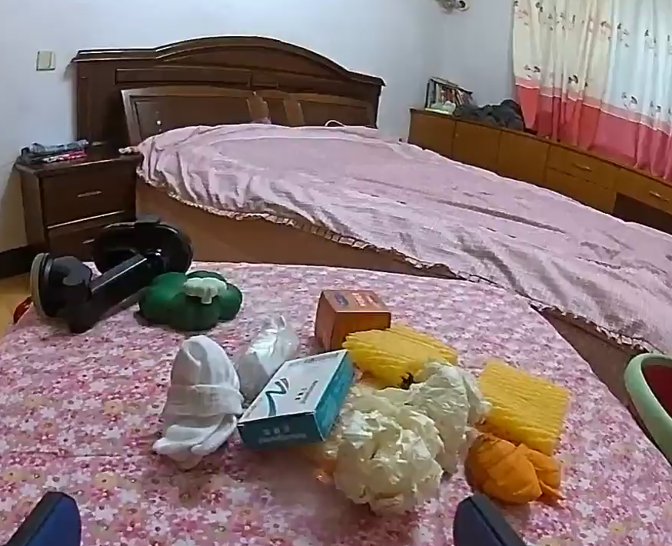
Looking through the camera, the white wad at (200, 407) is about 0.253 meters away.
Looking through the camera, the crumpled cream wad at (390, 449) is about 0.220 meters away.
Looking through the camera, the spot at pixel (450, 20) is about 3.571 meters away.
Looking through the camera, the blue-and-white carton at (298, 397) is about 0.261 meters away.
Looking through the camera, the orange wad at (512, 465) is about 0.247 meters away.
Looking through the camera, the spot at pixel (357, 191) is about 1.493 meters away.
